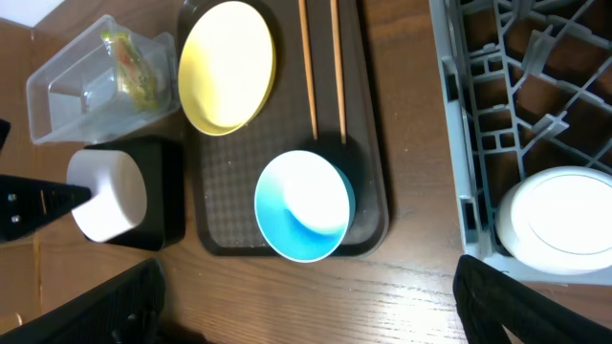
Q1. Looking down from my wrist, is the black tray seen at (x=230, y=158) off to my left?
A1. Yes.

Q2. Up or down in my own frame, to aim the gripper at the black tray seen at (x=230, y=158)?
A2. It's down in the gripper's frame.

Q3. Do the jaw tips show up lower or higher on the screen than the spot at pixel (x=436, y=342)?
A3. The jaw tips are higher in the image.

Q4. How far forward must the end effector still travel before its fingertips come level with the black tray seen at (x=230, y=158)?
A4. Roughly 13.5 in ahead of the tips.

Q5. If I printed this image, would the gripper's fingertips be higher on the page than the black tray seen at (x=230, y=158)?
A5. No.

